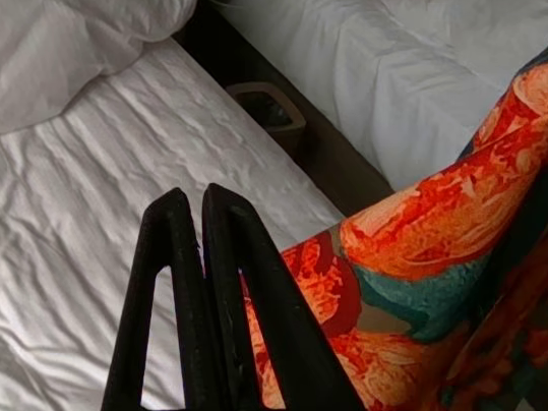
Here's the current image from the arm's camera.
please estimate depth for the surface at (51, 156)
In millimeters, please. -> 1008 mm.
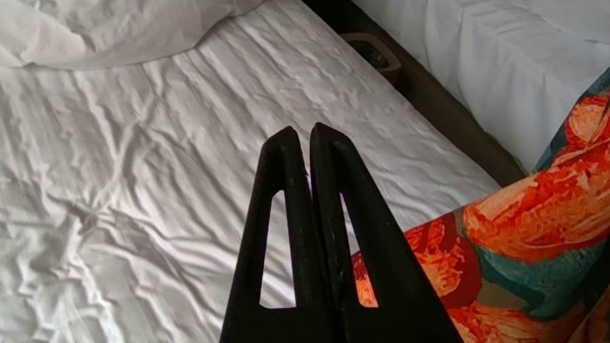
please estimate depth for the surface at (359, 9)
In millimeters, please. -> 1905 mm.
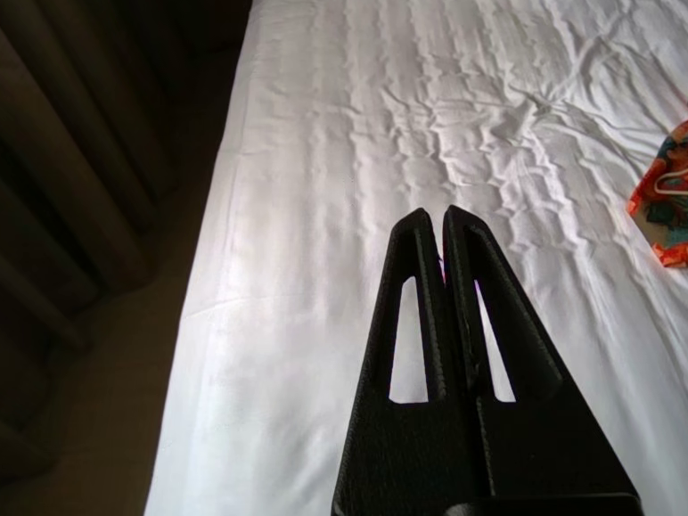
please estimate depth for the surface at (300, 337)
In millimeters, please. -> 644 mm.
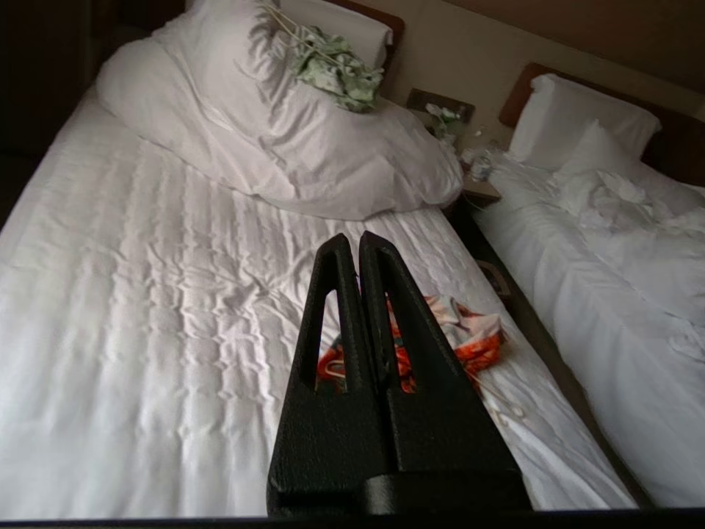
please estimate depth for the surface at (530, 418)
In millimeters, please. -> 929 mm.
